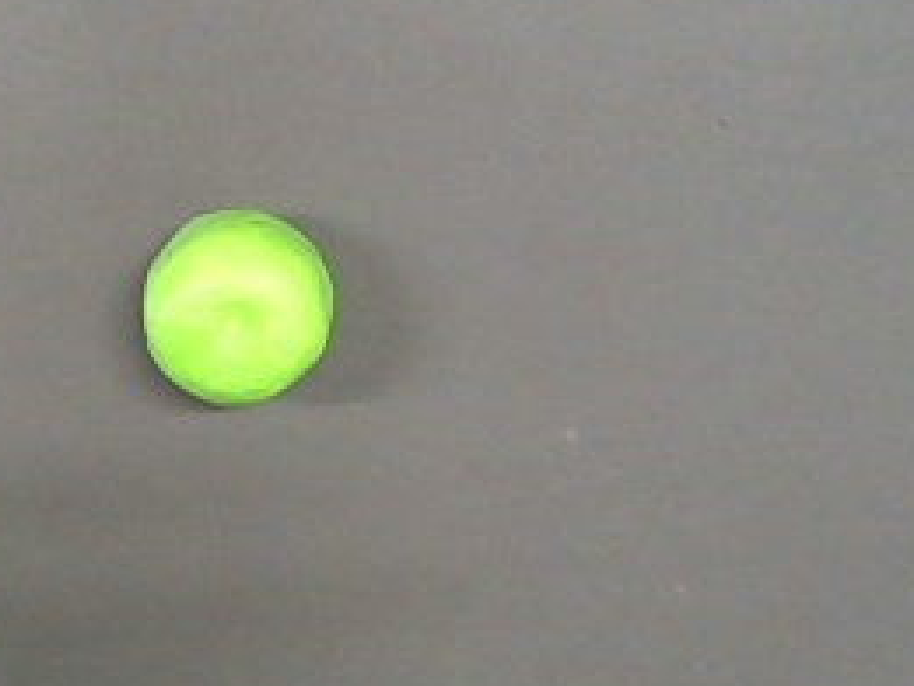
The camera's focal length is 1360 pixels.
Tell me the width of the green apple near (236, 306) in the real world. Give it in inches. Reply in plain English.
Around 3.0 inches across.
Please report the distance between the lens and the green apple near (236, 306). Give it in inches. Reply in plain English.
Maybe 20.3 inches.
